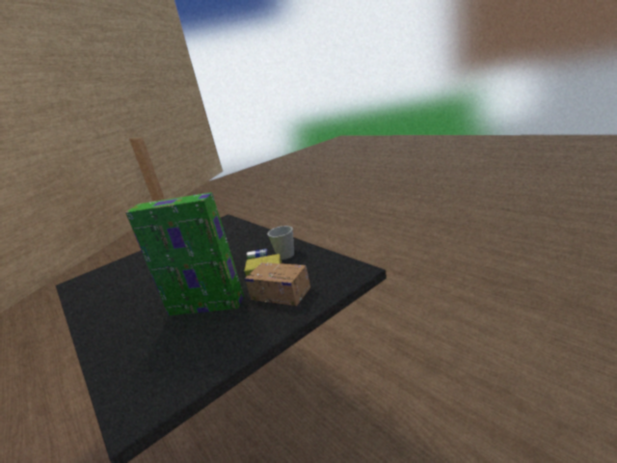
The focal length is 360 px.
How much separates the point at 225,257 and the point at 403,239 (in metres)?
1.908

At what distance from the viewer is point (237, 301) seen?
879mm

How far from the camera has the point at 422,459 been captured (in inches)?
45.03

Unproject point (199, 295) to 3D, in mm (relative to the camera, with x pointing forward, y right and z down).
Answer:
(872, -266, 156)

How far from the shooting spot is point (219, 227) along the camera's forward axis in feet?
2.719

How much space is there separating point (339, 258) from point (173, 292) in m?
0.449

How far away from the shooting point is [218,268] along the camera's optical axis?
2.739 feet

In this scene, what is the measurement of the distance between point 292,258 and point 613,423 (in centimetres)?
114.6

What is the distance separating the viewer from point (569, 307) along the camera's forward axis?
1635 millimetres

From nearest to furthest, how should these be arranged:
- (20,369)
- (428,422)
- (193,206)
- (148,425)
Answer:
1. (148,425)
2. (193,206)
3. (428,422)
4. (20,369)

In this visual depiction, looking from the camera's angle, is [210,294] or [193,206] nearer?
[193,206]

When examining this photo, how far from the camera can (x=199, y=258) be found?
32.58 inches

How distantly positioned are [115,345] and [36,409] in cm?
130.7

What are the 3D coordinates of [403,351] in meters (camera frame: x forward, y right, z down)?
(1.577, 0.418, 0.528)

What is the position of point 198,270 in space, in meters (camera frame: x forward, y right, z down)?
(0.842, -0.259, 0.092)

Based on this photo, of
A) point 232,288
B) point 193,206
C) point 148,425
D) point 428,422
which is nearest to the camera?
point 148,425

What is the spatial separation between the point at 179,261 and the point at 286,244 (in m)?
0.322

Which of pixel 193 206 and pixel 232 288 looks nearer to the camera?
pixel 193 206

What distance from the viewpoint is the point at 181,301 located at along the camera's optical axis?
884mm

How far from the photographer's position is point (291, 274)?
0.852m

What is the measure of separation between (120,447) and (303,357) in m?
1.143

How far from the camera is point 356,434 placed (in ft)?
4.146
